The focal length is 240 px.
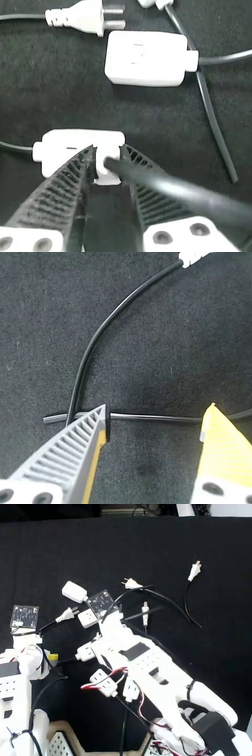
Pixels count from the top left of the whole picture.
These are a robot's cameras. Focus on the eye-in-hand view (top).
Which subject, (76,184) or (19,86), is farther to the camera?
(19,86)

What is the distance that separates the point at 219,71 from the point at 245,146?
2.08 inches

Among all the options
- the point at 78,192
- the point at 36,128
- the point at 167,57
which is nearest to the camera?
the point at 78,192

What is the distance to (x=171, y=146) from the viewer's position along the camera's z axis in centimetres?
15.9

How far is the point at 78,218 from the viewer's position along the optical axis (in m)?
0.091

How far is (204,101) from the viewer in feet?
0.520

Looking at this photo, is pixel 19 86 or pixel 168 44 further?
pixel 19 86

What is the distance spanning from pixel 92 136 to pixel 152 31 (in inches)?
3.42

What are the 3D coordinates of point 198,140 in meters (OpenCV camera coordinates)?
(0.048, 0.010, 0.159)

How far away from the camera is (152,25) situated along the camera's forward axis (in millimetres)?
168

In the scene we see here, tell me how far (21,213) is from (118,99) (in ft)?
0.324

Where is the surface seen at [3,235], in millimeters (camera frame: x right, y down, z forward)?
(-38, 34, 74)

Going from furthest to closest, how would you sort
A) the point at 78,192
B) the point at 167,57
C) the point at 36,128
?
the point at 36,128 > the point at 167,57 > the point at 78,192

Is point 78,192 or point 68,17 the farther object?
point 68,17

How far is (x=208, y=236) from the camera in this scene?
7.5cm

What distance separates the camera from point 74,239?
0.085 meters

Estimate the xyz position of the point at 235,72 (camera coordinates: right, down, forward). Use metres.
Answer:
(0.074, -0.036, 0.162)

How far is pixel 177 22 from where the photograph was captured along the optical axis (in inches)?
6.44

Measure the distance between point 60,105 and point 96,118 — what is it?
0.089 ft

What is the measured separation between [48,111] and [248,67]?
5.50 inches

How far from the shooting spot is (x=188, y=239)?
7.4cm

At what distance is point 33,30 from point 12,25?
0.016 m

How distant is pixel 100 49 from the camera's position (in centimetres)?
16.8
